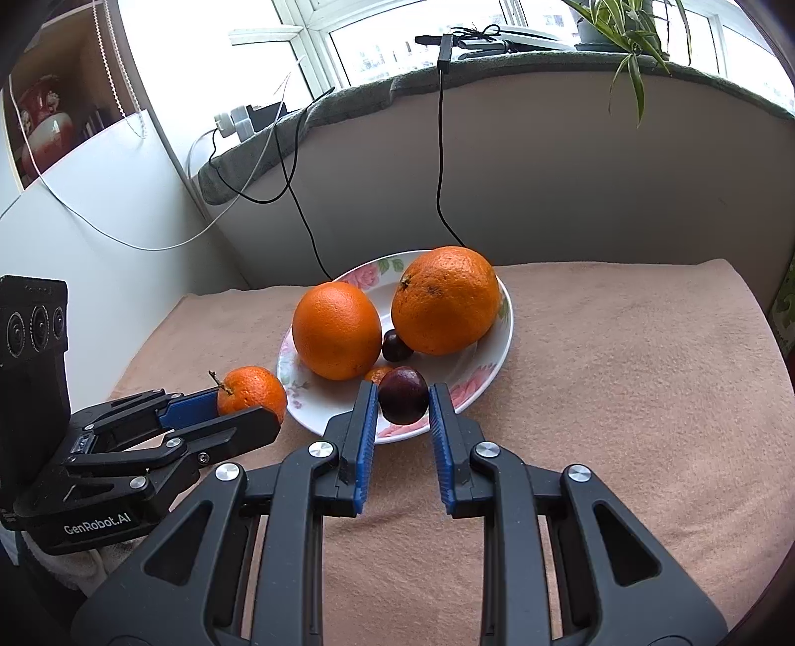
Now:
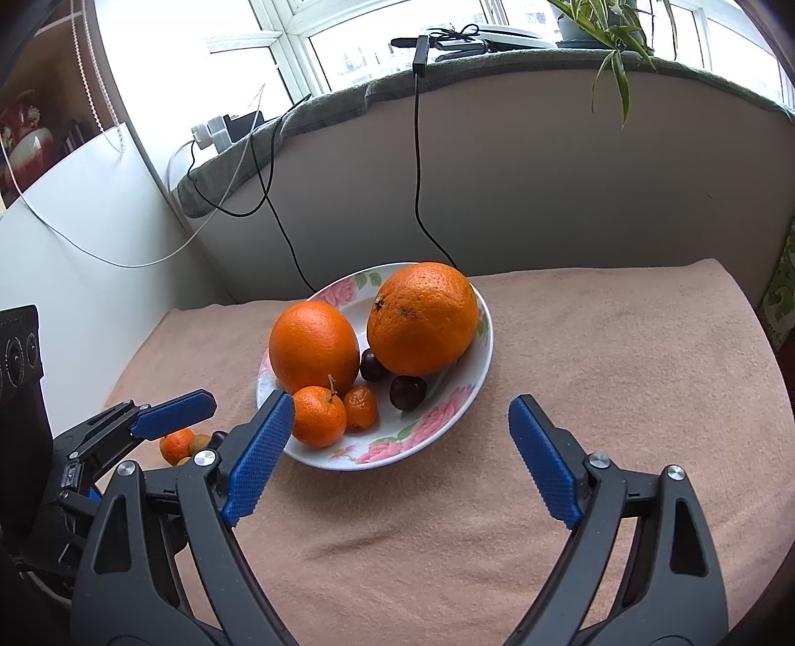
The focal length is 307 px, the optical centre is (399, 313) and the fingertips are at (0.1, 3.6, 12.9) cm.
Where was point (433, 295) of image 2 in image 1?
[459, 275]
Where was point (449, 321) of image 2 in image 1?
[474, 299]
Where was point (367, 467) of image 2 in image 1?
[386, 441]
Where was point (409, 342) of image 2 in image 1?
[434, 318]
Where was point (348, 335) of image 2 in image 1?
[372, 315]
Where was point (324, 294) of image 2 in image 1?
[346, 278]
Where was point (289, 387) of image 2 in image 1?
[312, 364]
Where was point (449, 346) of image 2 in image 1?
[473, 323]
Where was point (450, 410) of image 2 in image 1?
[471, 387]
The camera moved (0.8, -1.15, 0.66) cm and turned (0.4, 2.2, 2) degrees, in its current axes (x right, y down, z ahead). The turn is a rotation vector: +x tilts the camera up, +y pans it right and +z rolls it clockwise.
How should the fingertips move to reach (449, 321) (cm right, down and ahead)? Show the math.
In image 1: (474, 299)
Lens distortion: small
With the camera's turn undone = (474, 299) rotated by (-0.4, -2.2, -2) degrees = (461, 299)
Parallax in y = 299 - 321 = -22 px
Pixels from centre = 299 - 313 = -14 px
Depth = (focal length × move down - pixels from centre × move ahead) / parallax = (307 × (-1.15) - (-14) × 0.66) / (-22) = (-353.05 - (-9.24)) / (-22) = -343.81 / (-22) = 15.6 cm
Right of the camera = (x - centre x) × depth / focal length = (449 - 399) × 15.6 / 307 = 2.5 cm
Down from the camera = (y - centre y) × depth / focal length = (321 - 313) × 15.6 / 307 = 0.4 cm
Offset = (right, down, depth) - fingertips = (2.5, 0.4, 15.6) - (0.1, 3.6, 12.9) = (2.4, -3.2, 2.7) cm
Would the fingertips close on that exact spot? no
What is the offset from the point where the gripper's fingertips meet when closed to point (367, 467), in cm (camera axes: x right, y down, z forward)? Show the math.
In image 1: (386, 441)
Lens distortion: too large to triangulate
Depth by eye ≈ 14.3 cm
Right of the camera ≈ -1.6 cm
Down from the camera ≈ 7.9 cm
Offset = (right, down, depth) - fingertips = (-1.6, 7.9, 14.3) - (0.1, 3.6, 12.9) = (-1.7, 4.3, 1.4) cm
Would the fingertips close on that exact spot? no
